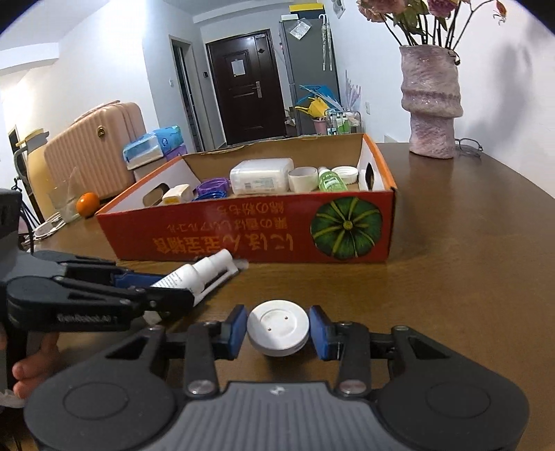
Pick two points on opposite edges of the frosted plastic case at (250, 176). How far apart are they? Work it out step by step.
Actual size: about 8.8 cm
Opposite edges: (229, 177), (288, 175)
Size in pixels = sqrt((288 - 229)^2 + (177 - 175)^2) = 59 px
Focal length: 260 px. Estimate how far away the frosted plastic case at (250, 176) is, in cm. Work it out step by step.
Depth = focal length * actual size / size in pixels = 260 * 8.8 / 59 = 38.8 cm
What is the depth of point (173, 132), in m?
0.532
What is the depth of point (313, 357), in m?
0.157
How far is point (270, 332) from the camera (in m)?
0.135
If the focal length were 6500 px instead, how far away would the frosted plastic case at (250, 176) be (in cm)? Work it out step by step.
Depth = focal length * actual size / size in pixels = 6500 * 8.8 / 59 = 969.5 cm
